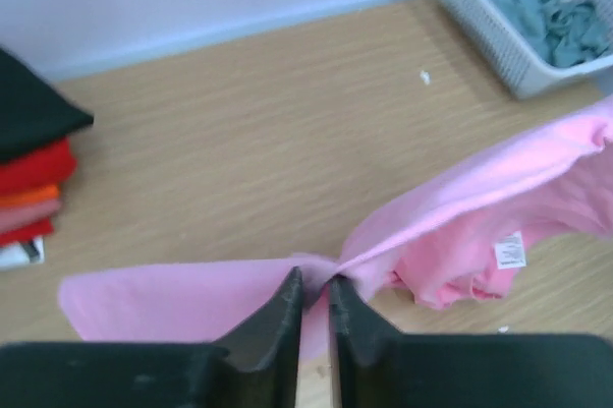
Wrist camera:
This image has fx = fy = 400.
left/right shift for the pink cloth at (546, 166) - 9.5cm to the right
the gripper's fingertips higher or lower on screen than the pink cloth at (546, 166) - lower
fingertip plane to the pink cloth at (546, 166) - 4.3cm
